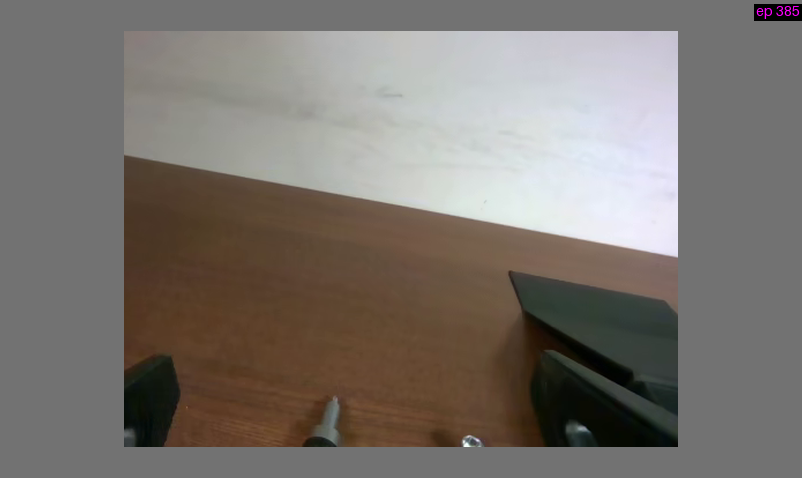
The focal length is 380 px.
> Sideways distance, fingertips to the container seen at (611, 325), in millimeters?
right: 292 mm
